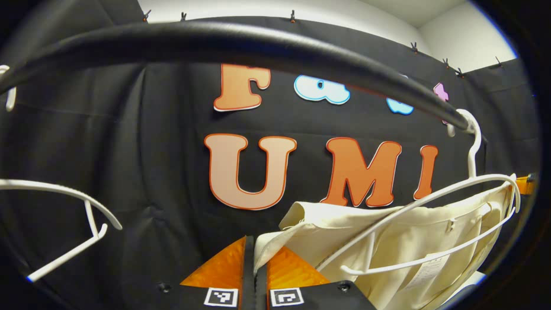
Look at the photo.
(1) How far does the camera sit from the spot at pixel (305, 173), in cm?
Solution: About 68 centimetres from the camera.
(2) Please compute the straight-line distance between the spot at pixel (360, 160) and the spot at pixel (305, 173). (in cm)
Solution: approx 23 centimetres
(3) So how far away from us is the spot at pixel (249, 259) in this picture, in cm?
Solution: It's roughly 10 centimetres from the lens.
